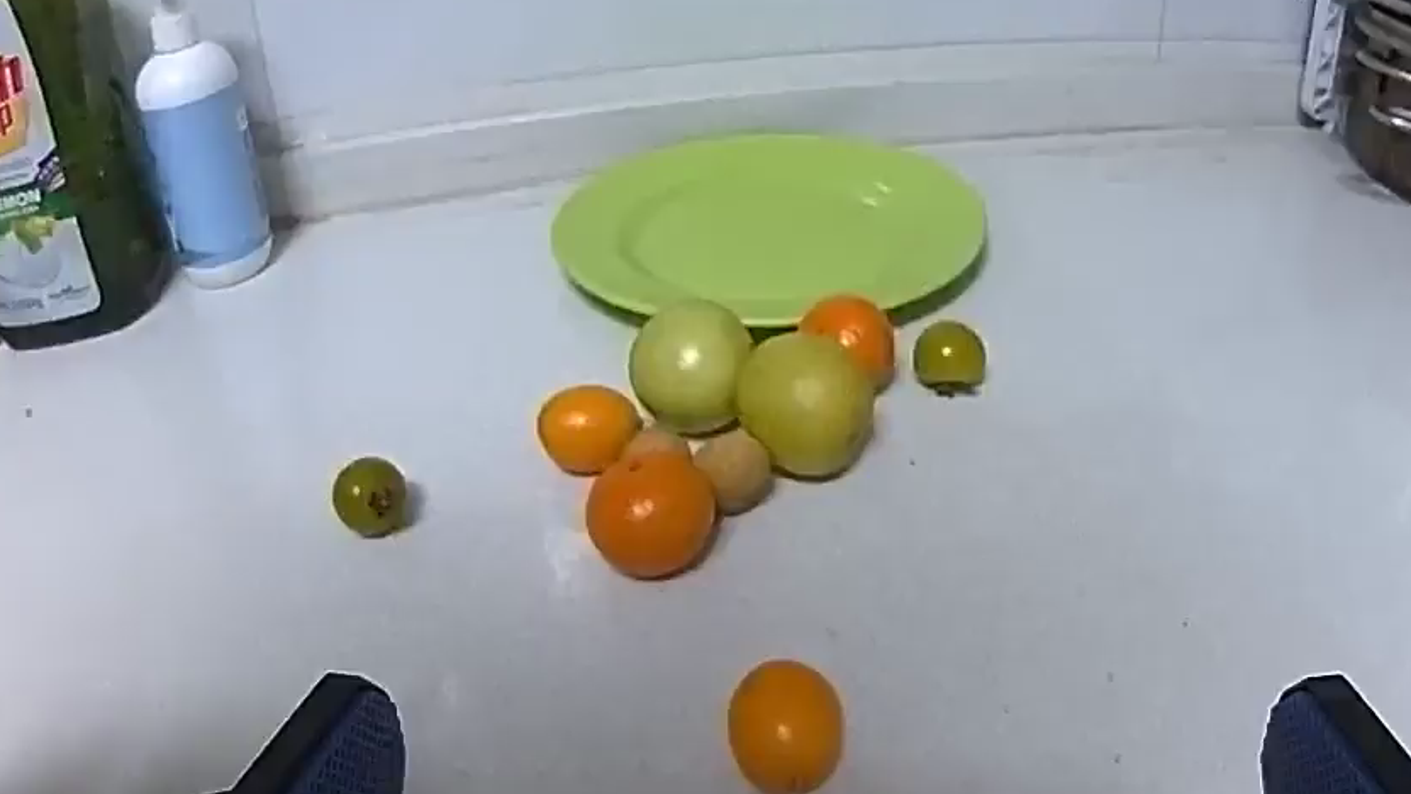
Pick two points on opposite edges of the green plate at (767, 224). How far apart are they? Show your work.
Real span ≈ 22.1 cm
Edges: (553, 231), (984, 231)
Span in pixels = 984 − 553 = 431 px
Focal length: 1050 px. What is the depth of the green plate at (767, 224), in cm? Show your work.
Depth = focal length × real span ÷ span in pixels = 1050 × 22.1 ÷ 431 = 53.8 cm
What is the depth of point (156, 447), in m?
0.398
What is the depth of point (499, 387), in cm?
44.1
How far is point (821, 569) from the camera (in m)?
0.350
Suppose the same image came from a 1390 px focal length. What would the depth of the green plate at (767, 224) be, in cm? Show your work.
Depth = focal length × real span ÷ span in pixels = 1390 × 22.1 ÷ 431 = 71.3 cm
